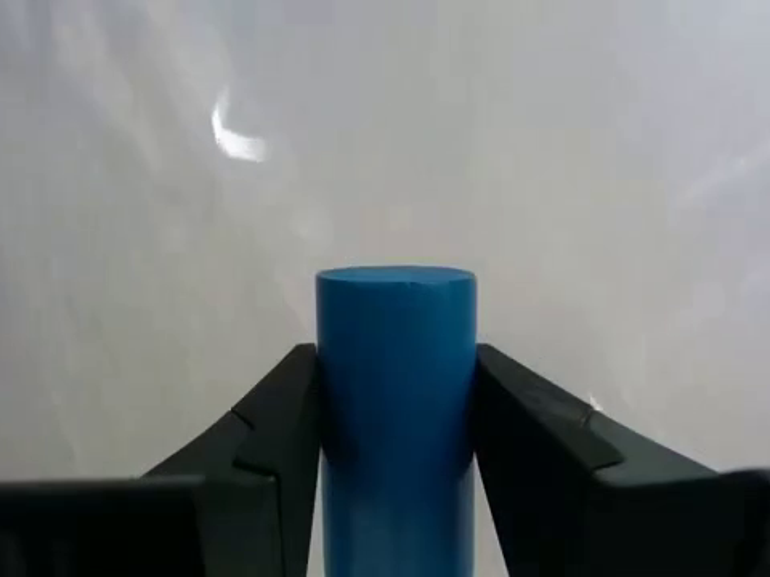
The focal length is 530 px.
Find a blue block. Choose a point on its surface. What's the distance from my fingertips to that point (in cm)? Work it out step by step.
Where the fingertips would meet: pixel (406, 376), depth ≈ 10.9 cm
Blue block: pixel (397, 311), depth ≈ 8.6 cm
Ahead = object depth - fingertip depth = 8.6 - 10.9 = -2.3 cm
Right of the fingertips ≈ -0.4 cm
Down from the fingertips ≈ -1.4 cm
Total distance = sqrt(ahead^2 + right^2 + down^2) = sqrt((-2.3)^2 + (-0.4)^2 + (-1.4)^2) = 2.7 cm
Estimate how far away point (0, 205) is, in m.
0.26
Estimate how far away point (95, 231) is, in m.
0.25
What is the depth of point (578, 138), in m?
0.22
